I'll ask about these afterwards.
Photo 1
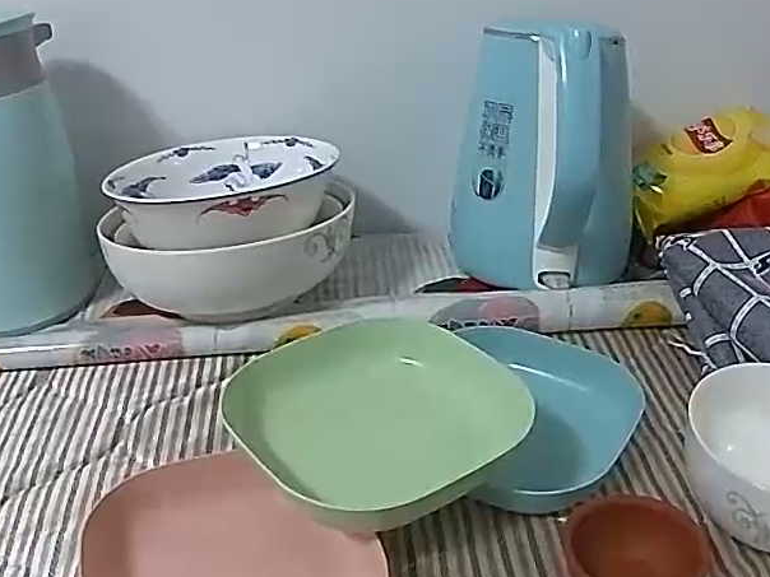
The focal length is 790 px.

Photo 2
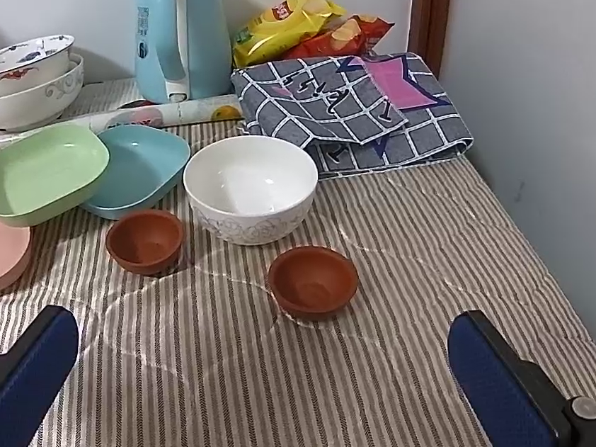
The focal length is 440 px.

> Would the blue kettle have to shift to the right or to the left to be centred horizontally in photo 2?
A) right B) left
A
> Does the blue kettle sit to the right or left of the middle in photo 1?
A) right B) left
A
